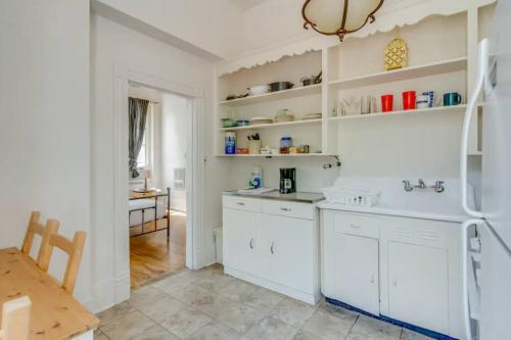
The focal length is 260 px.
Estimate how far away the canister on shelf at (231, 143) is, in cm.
312.7
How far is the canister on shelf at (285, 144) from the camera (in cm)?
274.2
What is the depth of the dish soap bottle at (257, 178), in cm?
303.9
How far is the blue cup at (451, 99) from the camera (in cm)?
189.2
